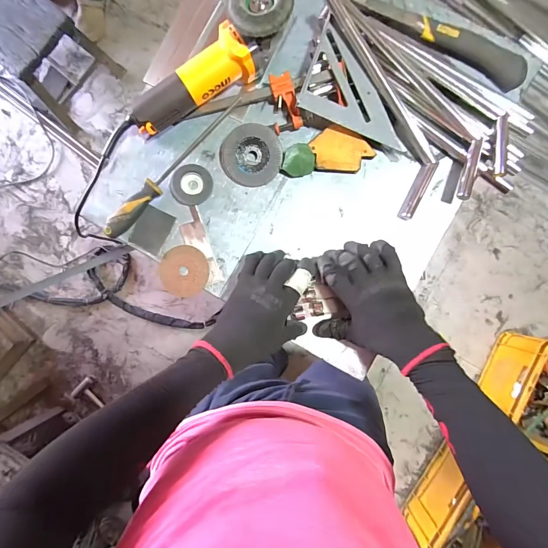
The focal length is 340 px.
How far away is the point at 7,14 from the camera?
1064mm

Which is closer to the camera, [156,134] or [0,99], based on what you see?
[156,134]

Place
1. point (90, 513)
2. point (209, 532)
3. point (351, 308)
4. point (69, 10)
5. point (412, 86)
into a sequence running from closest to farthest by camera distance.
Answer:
1. point (209, 532)
2. point (90, 513)
3. point (351, 308)
4. point (412, 86)
5. point (69, 10)

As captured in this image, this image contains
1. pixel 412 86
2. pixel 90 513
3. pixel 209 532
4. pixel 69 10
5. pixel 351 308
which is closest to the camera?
pixel 209 532

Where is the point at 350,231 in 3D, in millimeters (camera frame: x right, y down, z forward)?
(124, -69, 553)

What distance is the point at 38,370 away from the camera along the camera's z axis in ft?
4.866

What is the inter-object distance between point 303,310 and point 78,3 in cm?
176.5

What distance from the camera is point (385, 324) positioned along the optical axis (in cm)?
45.1

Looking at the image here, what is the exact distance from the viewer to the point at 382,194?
55.8 cm

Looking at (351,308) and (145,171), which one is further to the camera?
(145,171)

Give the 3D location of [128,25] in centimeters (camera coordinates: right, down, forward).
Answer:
(-68.8, -117.9, 158.3)

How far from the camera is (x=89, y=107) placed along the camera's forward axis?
4.929ft

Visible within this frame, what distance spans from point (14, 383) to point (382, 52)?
1.837m

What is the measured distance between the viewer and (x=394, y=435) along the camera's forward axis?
57.10 inches

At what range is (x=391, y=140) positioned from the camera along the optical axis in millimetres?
536

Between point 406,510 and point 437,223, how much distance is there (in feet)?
4.429

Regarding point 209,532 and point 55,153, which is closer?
point 209,532

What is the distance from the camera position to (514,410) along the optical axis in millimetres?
1198

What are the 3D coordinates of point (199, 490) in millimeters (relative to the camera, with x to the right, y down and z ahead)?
(-69, 201, 313)

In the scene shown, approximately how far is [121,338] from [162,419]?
1200 mm

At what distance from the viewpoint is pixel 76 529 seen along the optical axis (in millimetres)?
314

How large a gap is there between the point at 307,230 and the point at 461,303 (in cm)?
117.8

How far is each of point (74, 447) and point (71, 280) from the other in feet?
4.411
